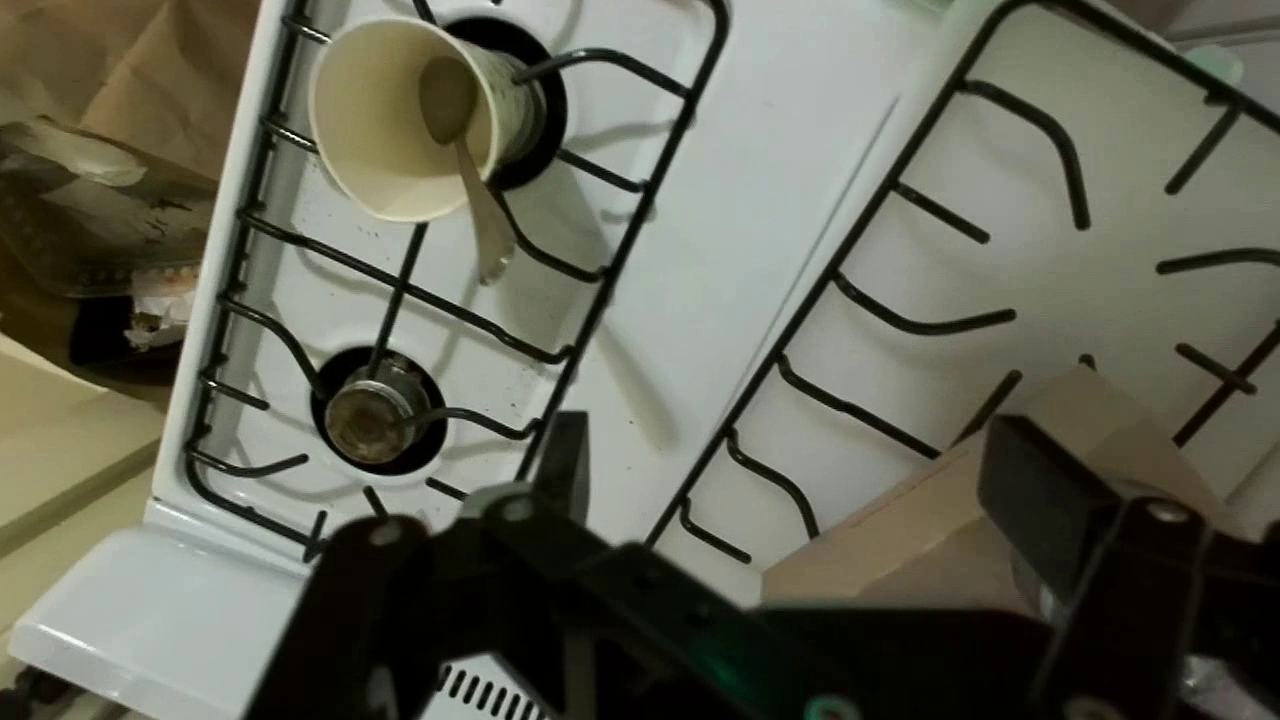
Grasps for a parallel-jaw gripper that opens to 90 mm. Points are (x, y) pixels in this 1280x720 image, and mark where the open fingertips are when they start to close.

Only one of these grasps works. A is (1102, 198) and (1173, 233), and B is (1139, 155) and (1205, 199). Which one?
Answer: B

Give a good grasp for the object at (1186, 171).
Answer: [[1162, 146], [1209, 180]]

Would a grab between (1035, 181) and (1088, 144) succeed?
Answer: Yes

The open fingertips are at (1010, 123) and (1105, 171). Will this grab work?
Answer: No

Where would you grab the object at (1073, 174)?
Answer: [[1032, 167], [1087, 133]]

